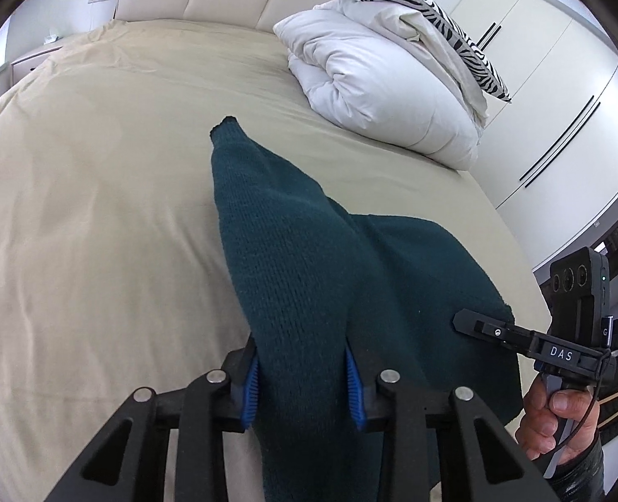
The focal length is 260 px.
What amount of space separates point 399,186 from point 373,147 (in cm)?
11.6

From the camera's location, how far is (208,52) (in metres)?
0.56

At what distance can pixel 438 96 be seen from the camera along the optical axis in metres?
0.46

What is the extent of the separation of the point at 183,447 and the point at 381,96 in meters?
0.54

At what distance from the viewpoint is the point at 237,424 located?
0.204 feet

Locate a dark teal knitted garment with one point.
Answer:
(300,265)

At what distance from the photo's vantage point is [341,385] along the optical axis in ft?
0.30

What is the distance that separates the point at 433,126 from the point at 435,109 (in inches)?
1.71

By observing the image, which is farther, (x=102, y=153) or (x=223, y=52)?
(x=223, y=52)

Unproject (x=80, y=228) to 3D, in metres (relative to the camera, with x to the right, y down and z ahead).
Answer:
(-0.205, -0.023, 0.163)

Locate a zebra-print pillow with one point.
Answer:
[425,12]

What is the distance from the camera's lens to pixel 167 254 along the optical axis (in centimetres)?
19.4

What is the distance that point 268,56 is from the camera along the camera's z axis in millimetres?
718

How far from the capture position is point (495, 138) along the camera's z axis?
120.3cm

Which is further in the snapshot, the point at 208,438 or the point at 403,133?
the point at 403,133

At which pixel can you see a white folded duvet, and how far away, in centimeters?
(383, 78), 40.4 centimeters

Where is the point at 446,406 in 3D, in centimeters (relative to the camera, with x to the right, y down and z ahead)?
(4.6, 5.0, 6.3)

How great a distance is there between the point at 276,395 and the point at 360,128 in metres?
0.52

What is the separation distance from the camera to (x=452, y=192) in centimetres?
62.1

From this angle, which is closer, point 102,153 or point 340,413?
point 340,413

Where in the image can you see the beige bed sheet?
[93, 223]
